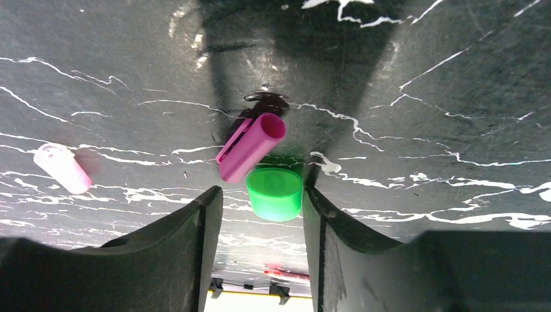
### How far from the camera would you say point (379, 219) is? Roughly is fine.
Depth: 0.18m.

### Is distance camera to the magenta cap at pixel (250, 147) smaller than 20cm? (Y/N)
Y.

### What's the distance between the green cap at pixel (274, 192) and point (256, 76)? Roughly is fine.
That's roughly 0.06m.

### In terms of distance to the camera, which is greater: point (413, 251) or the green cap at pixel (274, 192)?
The green cap at pixel (274, 192) sits farther back.

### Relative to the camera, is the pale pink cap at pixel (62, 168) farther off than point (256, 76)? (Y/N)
Y.

